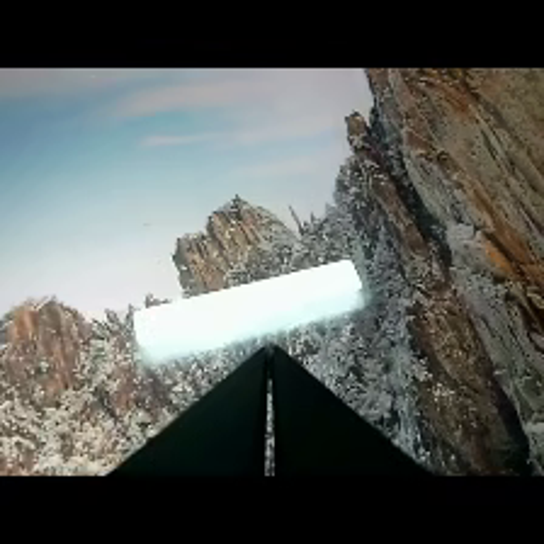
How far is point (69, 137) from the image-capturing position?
0.566m

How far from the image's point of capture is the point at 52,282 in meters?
0.495

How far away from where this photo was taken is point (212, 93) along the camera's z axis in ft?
2.025

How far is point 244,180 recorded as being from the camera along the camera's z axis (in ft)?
1.891

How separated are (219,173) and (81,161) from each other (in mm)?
133

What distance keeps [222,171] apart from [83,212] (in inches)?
5.50

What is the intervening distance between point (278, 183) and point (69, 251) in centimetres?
21.0

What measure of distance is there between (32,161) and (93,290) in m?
0.148

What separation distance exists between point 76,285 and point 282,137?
26.1 centimetres

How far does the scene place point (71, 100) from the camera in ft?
1.928

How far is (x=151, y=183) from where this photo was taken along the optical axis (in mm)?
559

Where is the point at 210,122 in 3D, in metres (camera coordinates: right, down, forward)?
(-0.045, -0.163, 0.599)

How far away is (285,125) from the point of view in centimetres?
61.2

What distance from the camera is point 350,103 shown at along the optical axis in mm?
635

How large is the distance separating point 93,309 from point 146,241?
0.080 meters

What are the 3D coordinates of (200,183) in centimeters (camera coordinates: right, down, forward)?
(-5.2, -9.5, 56.7)

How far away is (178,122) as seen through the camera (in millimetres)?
594

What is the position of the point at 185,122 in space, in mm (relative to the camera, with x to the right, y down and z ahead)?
(-70, -162, 595)
